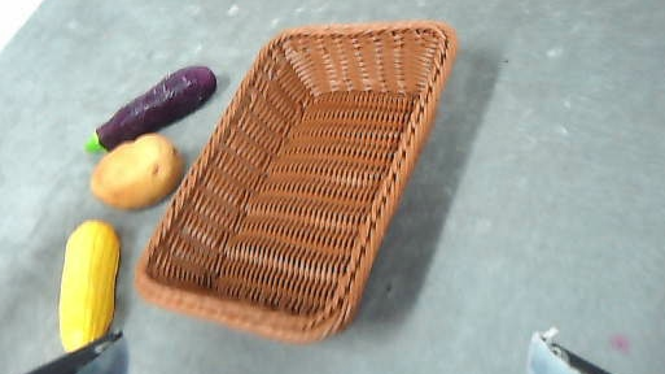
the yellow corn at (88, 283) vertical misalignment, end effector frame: down: 6 in
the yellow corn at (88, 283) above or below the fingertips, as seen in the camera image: above
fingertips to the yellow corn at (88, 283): 17 in
